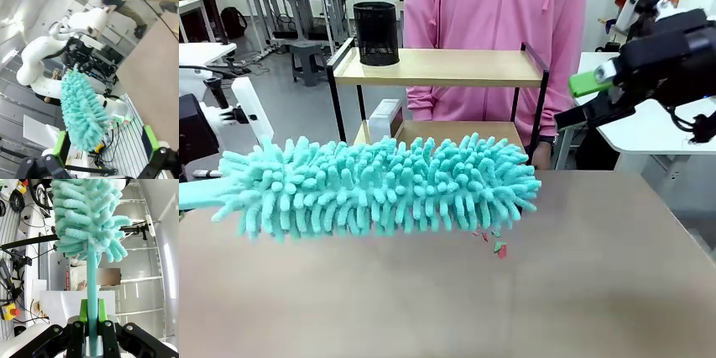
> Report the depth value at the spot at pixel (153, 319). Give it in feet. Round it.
approx. 7 feet
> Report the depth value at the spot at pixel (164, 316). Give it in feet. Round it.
approx. 7 feet
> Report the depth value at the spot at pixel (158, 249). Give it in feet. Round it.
approx. 8 feet
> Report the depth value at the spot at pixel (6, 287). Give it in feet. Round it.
approx. 2 feet
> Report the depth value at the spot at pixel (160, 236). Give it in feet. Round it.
approx. 8 feet
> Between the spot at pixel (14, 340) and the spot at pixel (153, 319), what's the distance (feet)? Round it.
approx. 8 feet
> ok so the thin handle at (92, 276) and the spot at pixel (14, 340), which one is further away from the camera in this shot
the spot at pixel (14, 340)
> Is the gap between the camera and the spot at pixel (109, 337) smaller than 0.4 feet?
yes
